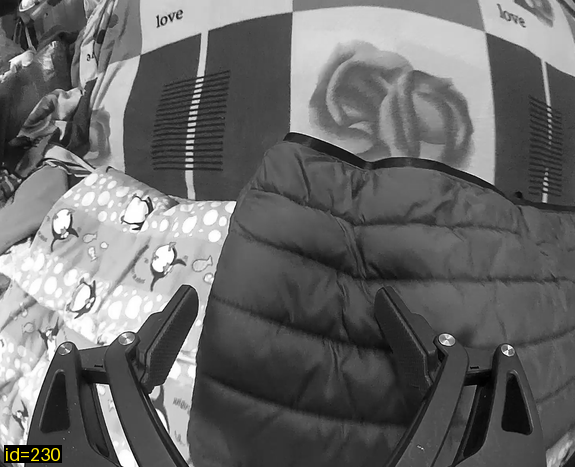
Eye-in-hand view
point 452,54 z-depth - 18.0 centimetres.
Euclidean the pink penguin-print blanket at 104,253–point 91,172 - 13.4 centimetres.
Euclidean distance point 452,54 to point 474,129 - 9.7 centimetres.
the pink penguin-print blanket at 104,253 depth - 24.0 centimetres.
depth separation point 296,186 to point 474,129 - 6.1 centimetres.
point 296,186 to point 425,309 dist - 10.3 centimetres.
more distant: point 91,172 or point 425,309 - Point 91,172.
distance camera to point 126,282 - 21.3 centimetres.
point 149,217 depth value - 26.8 centimetres.
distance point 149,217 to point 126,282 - 9.0 centimetres.
